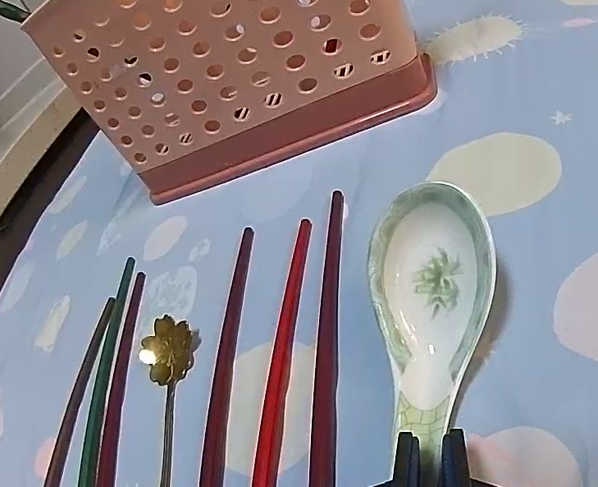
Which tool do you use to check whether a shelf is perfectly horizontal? A spirit level
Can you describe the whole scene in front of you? A table is covered with a light blue cloth that has pale rounded patches on it. Several chopsticks in dark, green and red shades lie in a rough row with a gold flower-shaped utensil and a white and green ceramic spoon. A pink basket with round holes stands behind them, and dark gripper tips show at the bottom edge.
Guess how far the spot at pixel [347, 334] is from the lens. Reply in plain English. It's 6.5 inches away.
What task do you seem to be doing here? I seem to be picking up or sorting utensils laid out on a table, with my gripper at a spoon's handle.
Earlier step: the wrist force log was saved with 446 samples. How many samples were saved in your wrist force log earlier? 446 samples
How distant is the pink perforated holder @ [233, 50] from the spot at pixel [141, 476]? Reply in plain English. That's roughly 7.4 inches.
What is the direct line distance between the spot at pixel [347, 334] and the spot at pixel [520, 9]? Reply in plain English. The distance is about 9.8 inches.
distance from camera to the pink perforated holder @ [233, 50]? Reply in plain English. Roughly 9.2 inches.
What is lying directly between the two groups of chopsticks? A small gold flower-shaped spoon
